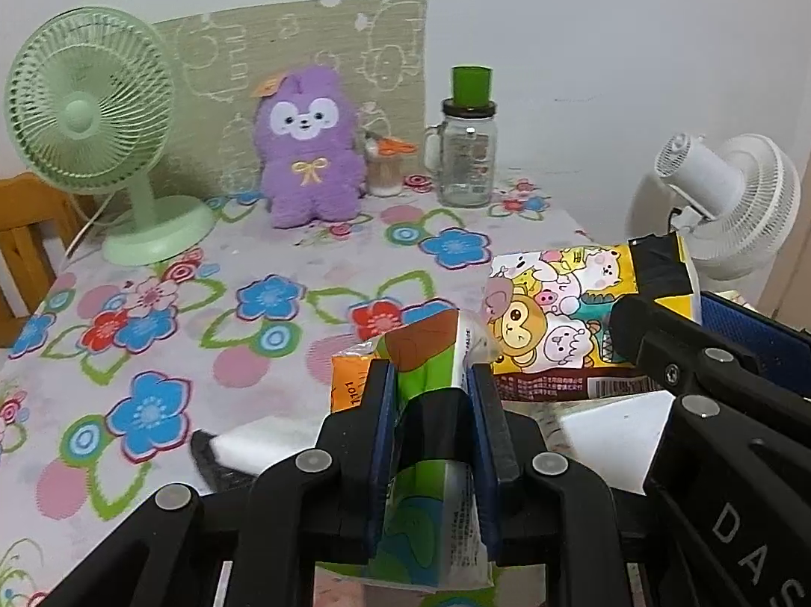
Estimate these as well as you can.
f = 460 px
(1) If the purple plush toy were put where the green desk fan is and the green desk fan where the purple plush toy is, would the green desk fan be moving away from the camera?
A. no B. yes
Solution: B
(2) Would turning the camera to the right make the green desk fan drift toward the edge of the frame?
A. yes B. no
Solution: A
(3) If the camera may only move in a straight line, which of the purple plush toy or the green desk fan is the longer trip to bump?
A. the green desk fan B. the purple plush toy
Solution: B
(4) After a vertical flip of this frame, where would the green desk fan appear: right or left?
A. left B. right
Solution: A
